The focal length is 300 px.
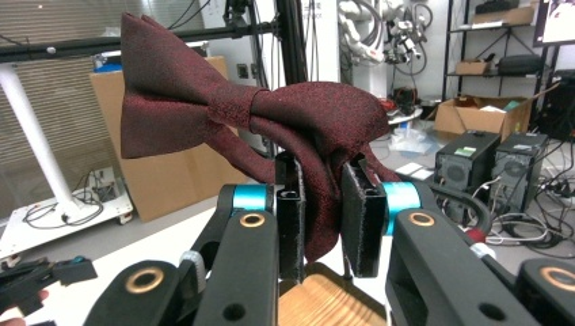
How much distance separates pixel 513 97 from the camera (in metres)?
2.22

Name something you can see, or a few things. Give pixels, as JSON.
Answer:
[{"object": "red bow tie", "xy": [251, 107]}]

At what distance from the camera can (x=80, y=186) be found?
6.864 feet

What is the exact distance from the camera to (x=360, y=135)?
98 mm

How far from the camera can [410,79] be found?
3193 millimetres

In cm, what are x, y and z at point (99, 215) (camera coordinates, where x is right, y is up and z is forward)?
(-113.1, -31.8, 176.3)

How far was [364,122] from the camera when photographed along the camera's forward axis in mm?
100

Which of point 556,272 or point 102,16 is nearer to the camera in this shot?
point 556,272

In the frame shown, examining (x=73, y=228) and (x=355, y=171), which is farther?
(x=73, y=228)

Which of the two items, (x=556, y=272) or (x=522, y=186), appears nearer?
(x=556, y=272)

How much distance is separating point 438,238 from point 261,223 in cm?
3.9

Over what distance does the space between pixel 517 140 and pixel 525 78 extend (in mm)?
1302

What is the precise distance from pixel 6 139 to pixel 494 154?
114.97 inches

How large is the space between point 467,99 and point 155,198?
7.990 ft

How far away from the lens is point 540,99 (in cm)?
209.1

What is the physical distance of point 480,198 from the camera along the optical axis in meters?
1.46

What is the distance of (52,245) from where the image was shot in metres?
1.68

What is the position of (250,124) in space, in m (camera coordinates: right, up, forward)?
(-0.014, 0.014, 0.107)
